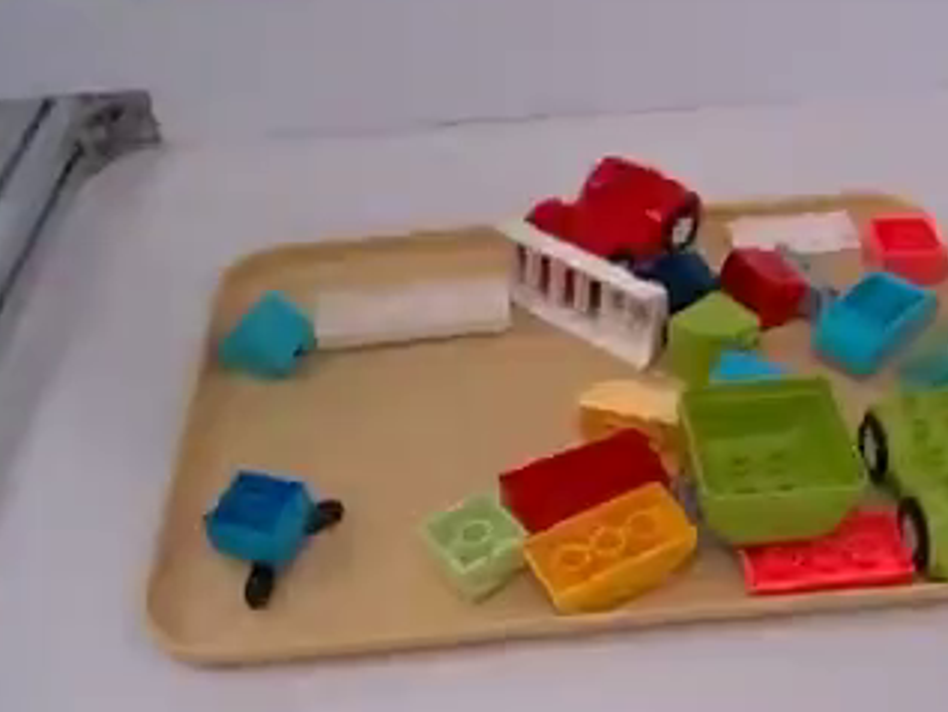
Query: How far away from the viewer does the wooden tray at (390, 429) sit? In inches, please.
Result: 21.4 inches
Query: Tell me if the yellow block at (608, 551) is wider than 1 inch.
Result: yes
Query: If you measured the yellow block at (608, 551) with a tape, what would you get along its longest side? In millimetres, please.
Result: 62 millimetres
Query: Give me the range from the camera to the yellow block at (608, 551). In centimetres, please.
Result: 45.9 centimetres
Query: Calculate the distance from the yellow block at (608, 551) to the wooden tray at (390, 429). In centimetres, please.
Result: 13.7 centimetres
